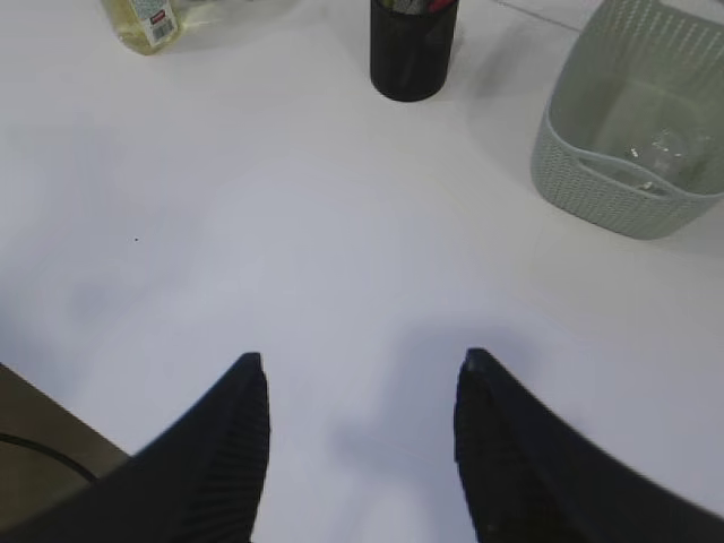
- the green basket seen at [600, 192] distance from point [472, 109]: 167 mm.
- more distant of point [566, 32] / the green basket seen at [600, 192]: Point [566, 32].
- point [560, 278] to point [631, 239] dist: 76 mm.
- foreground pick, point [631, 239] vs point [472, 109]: Point [631, 239].
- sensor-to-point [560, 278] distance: 462 mm.
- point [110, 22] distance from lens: 583 mm.
